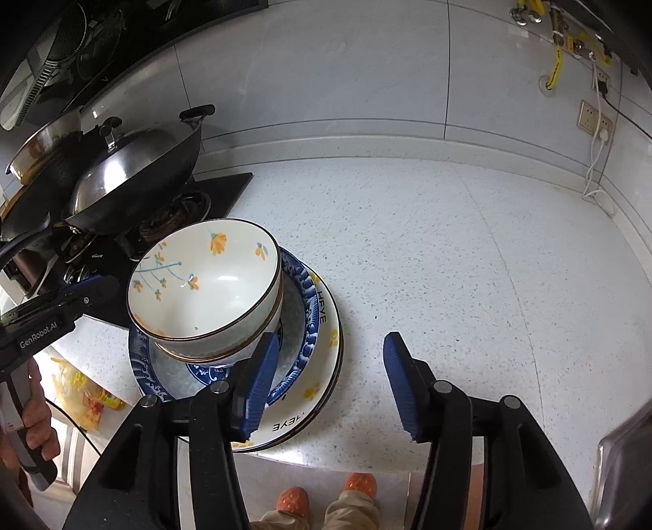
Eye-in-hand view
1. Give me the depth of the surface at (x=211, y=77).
39.1 cm
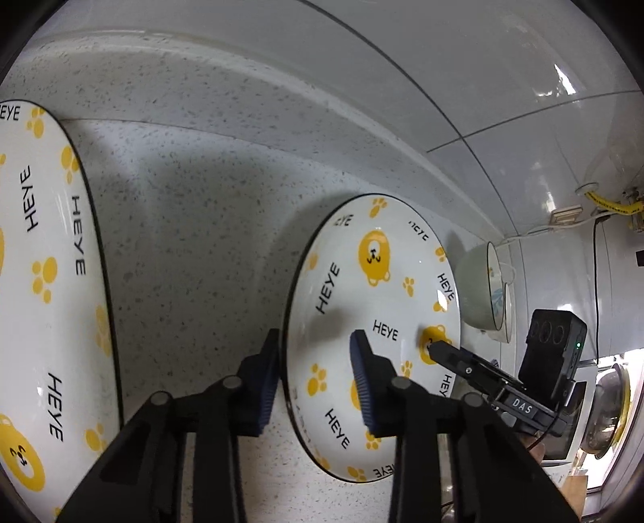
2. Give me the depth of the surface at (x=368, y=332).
16.6 cm
